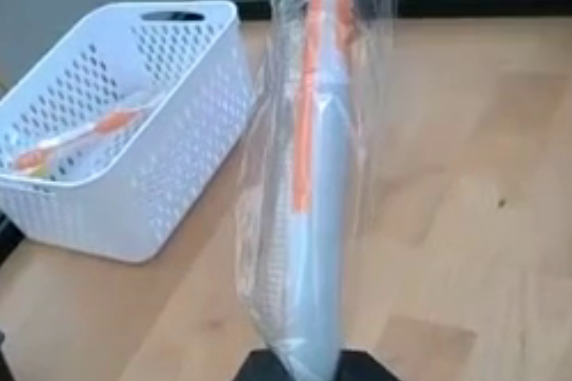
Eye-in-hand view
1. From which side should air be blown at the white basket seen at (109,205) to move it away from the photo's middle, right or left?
right
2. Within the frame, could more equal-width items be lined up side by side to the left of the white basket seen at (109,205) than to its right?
no
